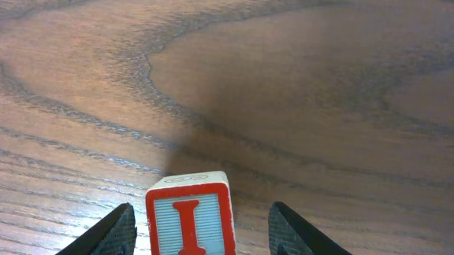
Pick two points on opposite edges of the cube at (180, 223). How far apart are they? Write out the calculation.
Physical size: about 2.7 cm
Edges: (149, 227), (232, 217)
Apparent size = sqrt((232 - 149)^2 + (227 - 217)^2) = 84 px
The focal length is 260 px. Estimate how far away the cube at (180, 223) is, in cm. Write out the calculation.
Distance from the camera = focal length * physical size / apparent size = 260 * 2.7 / 84 = 8.4 cm
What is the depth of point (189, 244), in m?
0.081
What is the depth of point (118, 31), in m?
0.124
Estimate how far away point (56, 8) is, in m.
0.126
